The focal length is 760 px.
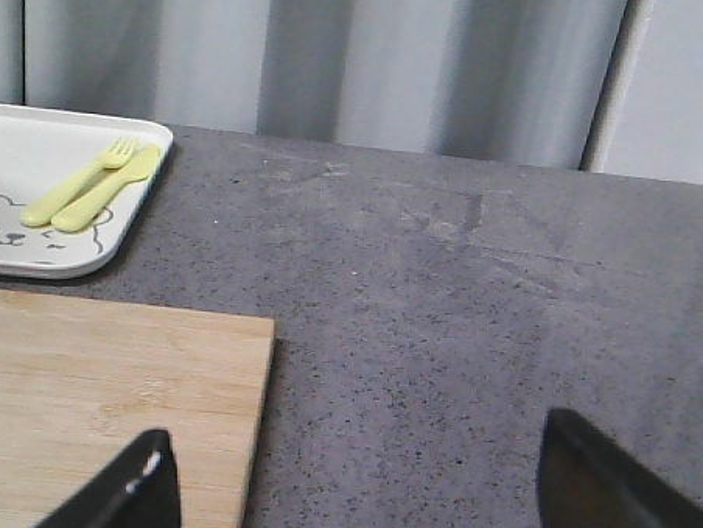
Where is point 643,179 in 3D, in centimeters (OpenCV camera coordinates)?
(28.4, -8.2, 75.1)

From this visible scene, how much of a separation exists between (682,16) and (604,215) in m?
0.192

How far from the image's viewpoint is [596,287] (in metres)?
0.553

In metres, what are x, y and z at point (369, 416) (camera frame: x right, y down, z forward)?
(0.009, 0.080, 0.401)

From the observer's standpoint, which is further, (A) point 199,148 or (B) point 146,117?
(B) point 146,117

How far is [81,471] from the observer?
32.5 cm

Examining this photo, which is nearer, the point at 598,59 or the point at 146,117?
the point at 598,59

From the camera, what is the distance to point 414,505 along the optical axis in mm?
352

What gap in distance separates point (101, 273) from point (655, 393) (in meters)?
0.346

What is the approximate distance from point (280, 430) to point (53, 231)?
24.2 centimetres

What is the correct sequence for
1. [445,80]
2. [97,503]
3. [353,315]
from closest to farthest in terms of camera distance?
[97,503] → [353,315] → [445,80]

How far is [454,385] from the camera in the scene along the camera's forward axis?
0.434 metres

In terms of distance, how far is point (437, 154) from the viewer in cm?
76.4

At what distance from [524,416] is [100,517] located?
14.04 inches

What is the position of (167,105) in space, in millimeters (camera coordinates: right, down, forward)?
(-186, -160, 774)

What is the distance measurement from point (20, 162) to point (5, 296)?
0.221 metres

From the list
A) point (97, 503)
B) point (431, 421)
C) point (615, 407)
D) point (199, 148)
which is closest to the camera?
point (97, 503)

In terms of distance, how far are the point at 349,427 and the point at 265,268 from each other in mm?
164

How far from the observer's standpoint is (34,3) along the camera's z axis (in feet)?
2.278

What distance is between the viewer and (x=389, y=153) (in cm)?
74.0

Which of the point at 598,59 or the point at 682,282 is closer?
the point at 682,282

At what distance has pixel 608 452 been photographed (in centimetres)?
9.9

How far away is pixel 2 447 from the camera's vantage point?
33.1cm
